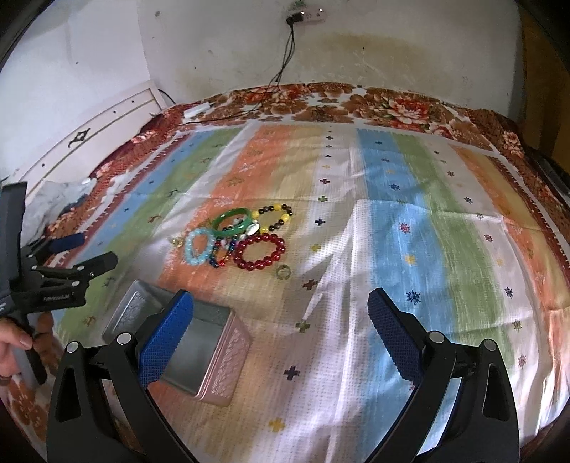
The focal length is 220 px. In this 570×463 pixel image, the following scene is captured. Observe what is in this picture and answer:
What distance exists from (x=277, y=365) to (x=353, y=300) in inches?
4.59

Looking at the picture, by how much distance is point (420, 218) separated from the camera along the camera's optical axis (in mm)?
323

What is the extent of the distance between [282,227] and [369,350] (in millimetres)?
220

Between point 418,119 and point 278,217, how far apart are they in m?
0.722

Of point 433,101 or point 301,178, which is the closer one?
point 301,178

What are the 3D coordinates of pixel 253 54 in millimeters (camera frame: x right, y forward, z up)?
(-146, 785, 861)

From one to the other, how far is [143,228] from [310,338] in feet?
1.235

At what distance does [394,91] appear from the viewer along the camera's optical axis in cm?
72.9

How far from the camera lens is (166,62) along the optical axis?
846 millimetres

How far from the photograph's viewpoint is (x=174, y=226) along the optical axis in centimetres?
37.4

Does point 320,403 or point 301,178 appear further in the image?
point 301,178

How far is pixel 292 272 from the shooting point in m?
0.285

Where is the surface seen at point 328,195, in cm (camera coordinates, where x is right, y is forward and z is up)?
(8.1, 38.6, 6.8)

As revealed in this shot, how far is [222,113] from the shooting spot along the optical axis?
2.779 feet

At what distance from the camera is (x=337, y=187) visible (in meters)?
0.401

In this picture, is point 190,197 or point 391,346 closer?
point 391,346

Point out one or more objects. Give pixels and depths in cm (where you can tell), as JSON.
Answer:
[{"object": "light blue bead bracelet", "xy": [199, 246]}, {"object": "open metal tin", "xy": [200, 350], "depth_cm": 15.4}, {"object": "small ring", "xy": [283, 272]}, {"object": "red bead bracelet", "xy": [260, 252]}, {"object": "green bangle", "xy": [233, 221]}]

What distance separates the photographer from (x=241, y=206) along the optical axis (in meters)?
0.397
